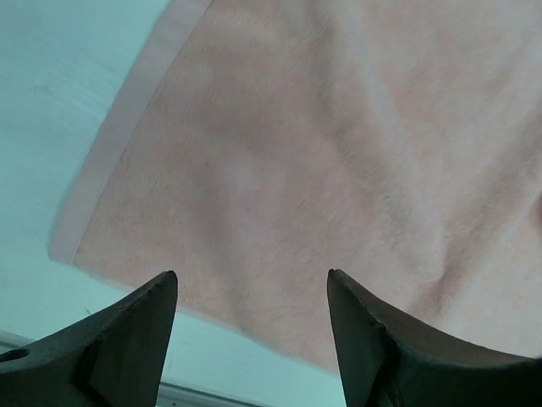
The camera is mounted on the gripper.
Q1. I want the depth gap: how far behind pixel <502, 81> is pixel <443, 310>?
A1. 72 mm

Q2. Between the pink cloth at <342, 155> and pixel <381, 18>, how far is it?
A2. 77 mm

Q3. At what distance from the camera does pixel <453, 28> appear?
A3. 207 mm

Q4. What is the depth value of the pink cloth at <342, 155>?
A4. 225 mm

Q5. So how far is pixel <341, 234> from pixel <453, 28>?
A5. 139 mm

